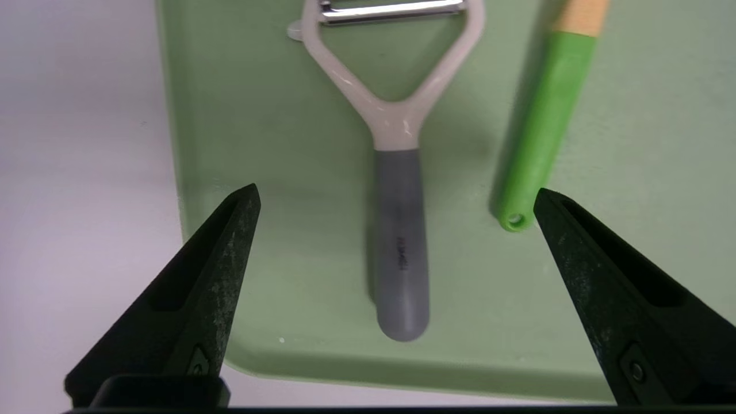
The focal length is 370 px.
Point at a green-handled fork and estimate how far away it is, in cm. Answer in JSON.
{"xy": [544, 132], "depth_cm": 13.7}
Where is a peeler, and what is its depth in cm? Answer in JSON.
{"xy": [399, 247], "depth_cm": 14.6}
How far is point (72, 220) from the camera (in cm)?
17.5
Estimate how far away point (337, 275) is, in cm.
17.5
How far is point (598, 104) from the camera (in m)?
0.14
